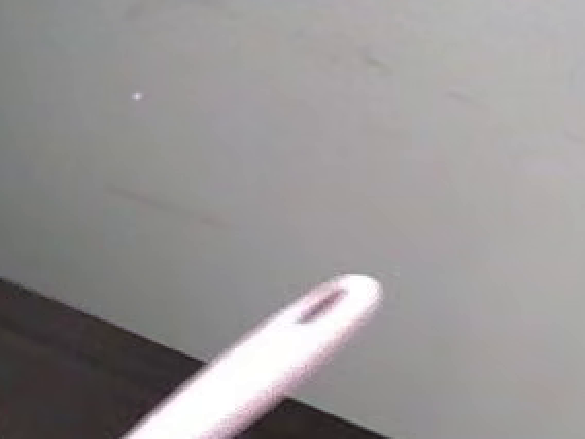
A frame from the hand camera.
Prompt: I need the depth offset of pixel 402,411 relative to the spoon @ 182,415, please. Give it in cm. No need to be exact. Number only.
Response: 60

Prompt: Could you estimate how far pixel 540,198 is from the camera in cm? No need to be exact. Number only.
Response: 66

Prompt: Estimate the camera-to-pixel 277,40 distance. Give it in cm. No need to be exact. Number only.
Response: 69

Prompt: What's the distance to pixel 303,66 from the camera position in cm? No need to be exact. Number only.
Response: 69

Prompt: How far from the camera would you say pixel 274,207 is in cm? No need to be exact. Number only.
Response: 73

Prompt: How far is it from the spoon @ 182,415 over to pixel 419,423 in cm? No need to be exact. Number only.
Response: 64

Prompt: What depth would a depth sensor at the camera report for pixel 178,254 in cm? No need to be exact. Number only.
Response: 77

